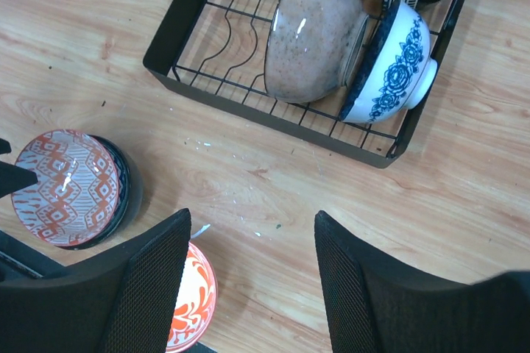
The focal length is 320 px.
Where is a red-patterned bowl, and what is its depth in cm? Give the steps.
Position in the image: (64, 206)
Edge pixels: (60, 246), (73, 130)
Span in the image = sqrt((73 - 60)**2 + (246 - 130)**2) = 117 px
Actual span ~ 11.6 cm
Distance from the camera = focal length * actual span / span in the image = 320 * 11.6 / 117 = 31.7 cm
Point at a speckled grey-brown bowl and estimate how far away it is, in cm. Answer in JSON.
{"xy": [318, 26], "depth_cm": 24.9}
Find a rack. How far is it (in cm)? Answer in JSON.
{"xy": [205, 54], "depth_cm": 41.0}
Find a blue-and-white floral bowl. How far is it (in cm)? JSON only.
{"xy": [398, 69], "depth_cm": 25.2}
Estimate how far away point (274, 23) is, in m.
0.25
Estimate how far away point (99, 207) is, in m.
0.31
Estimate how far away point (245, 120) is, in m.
0.39
